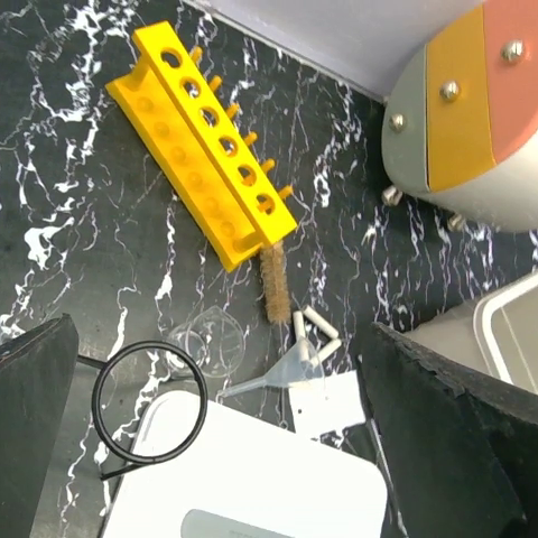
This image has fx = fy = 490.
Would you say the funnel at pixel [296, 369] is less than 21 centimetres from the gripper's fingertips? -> no
